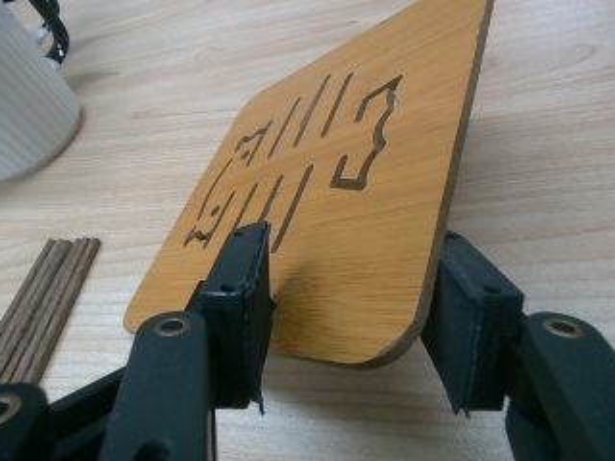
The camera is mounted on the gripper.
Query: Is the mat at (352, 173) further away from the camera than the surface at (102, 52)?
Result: no
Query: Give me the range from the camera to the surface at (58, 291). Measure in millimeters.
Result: 193 millimeters
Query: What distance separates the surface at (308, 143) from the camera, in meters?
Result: 0.149 meters
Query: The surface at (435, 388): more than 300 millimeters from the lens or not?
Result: no
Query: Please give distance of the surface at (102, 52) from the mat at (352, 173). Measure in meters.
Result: 0.313 meters
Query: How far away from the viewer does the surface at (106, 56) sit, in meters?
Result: 0.326 meters
